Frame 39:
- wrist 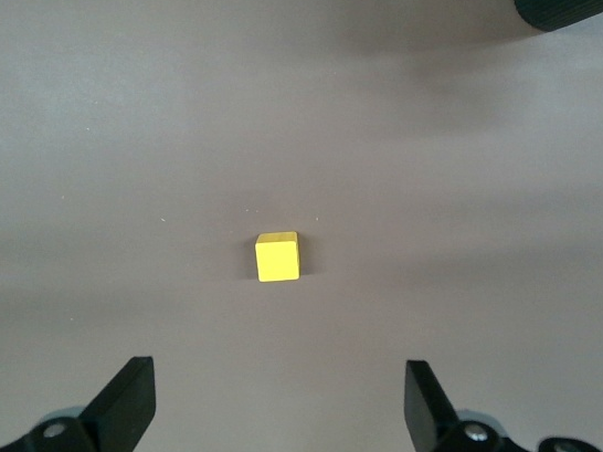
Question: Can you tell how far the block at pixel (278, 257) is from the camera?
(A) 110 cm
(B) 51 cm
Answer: B

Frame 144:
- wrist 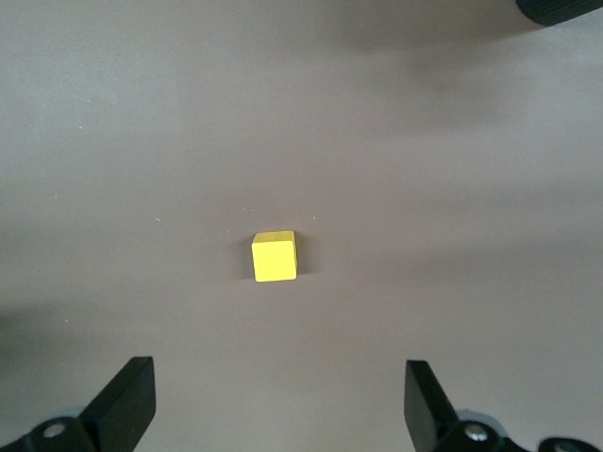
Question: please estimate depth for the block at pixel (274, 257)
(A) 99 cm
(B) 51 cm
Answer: B

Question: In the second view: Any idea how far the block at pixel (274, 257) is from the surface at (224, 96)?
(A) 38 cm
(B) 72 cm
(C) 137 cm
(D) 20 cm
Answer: D

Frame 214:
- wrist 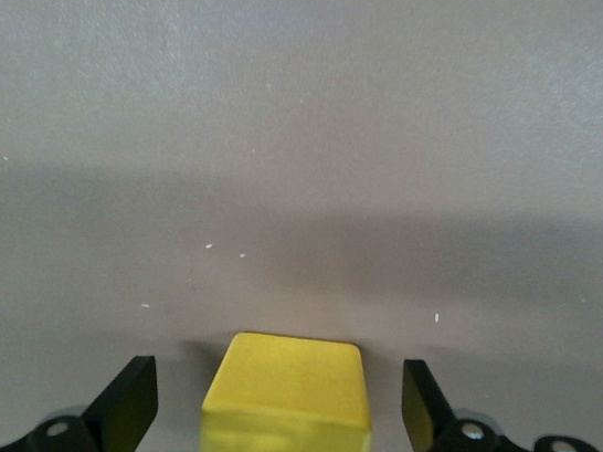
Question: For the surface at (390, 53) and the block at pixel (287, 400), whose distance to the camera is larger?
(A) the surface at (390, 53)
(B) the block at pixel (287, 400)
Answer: A

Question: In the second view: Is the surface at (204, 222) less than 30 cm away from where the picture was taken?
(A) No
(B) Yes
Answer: A

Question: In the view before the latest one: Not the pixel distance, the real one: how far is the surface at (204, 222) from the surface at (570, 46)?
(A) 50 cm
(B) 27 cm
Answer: A

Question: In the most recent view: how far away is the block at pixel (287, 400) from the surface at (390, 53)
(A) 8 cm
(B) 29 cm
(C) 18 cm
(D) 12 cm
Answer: D

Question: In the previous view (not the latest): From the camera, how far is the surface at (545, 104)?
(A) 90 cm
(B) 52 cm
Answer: B

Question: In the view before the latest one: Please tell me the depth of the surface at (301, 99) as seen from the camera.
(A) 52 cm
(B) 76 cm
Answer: A

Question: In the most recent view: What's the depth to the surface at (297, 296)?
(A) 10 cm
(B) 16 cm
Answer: B

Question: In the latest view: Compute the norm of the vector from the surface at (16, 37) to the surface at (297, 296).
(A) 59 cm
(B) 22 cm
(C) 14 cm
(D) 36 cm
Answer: C

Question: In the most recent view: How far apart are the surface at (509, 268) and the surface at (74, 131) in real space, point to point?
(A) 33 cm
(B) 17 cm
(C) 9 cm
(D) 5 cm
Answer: B

